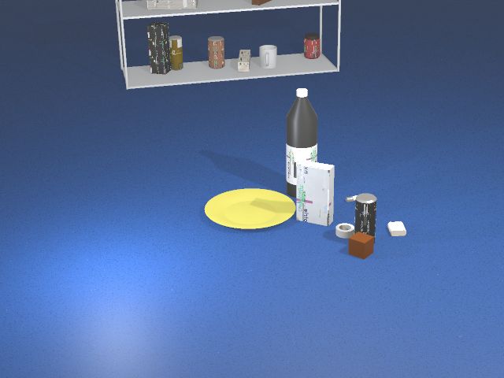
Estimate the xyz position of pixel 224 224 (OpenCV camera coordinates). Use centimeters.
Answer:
(-7.3, 9.4, 237.6)

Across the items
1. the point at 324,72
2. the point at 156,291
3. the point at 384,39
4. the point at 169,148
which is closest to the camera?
the point at 156,291

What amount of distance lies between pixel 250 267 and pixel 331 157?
2.404 feet

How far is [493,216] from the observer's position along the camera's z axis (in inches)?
95.20

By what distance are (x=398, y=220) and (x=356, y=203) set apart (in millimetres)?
223

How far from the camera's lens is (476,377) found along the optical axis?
1.78m

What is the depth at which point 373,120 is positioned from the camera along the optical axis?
10.174ft

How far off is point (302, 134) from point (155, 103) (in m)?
0.99

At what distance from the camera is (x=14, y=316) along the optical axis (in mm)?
2017

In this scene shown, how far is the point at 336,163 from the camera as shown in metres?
2.77

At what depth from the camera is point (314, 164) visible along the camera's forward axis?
92.42 inches

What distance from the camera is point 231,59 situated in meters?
3.78

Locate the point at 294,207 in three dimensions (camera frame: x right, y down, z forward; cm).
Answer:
(11.9, 5.1, 245.3)

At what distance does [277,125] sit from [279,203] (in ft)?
2.09

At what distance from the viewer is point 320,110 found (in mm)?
3205

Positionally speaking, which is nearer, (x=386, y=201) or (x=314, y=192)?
(x=314, y=192)

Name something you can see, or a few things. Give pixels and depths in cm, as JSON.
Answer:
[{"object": "bottle", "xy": [300, 137], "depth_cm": 246.8}, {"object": "can", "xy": [365, 214], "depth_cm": 222.9}]

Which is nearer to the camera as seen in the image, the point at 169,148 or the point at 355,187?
the point at 355,187
